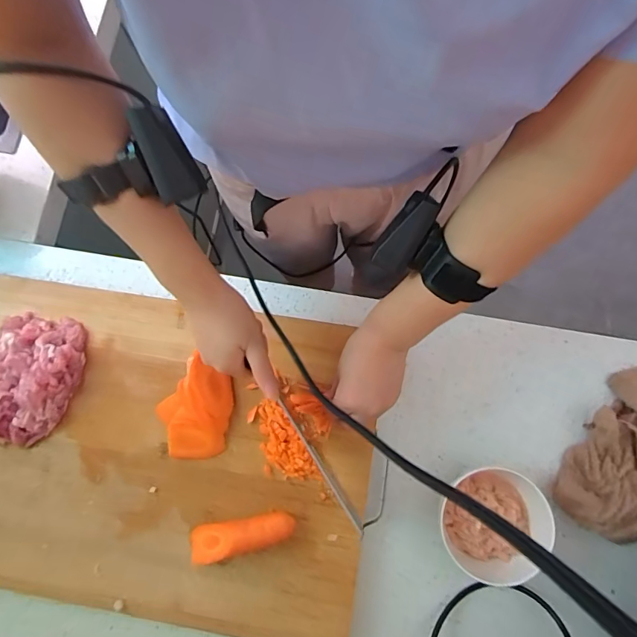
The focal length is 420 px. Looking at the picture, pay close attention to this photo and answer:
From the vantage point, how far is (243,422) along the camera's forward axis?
1.634ft

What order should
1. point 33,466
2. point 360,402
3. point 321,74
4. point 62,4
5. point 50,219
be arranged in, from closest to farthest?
1. point 321,74
2. point 62,4
3. point 360,402
4. point 33,466
5. point 50,219

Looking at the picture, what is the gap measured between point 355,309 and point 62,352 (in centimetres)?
36.1

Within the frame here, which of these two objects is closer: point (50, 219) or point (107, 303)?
point (107, 303)

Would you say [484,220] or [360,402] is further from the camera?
[360,402]

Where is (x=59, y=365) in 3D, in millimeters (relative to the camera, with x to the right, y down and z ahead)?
(-309, 56, 499)

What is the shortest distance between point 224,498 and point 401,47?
468 mm

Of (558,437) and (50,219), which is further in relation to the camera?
(50,219)

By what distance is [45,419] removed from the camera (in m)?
0.50

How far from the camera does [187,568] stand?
47.7 centimetres

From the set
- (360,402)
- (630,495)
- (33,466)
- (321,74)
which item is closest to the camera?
(321,74)

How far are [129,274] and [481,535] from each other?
536mm

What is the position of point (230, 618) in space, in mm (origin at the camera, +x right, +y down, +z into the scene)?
(-98, 334, 466)

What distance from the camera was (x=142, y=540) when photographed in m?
0.48

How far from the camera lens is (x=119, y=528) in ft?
1.59

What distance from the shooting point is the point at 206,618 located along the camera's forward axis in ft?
1.53

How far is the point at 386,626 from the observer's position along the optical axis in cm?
47.8

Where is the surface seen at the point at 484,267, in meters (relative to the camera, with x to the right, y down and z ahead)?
(0.129, -0.040, 0.327)

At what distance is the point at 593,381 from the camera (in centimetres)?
52.0

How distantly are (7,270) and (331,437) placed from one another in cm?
50.2

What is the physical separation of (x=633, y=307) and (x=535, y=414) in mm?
1162

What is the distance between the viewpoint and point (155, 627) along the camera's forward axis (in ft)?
1.60

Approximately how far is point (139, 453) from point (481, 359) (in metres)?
0.44
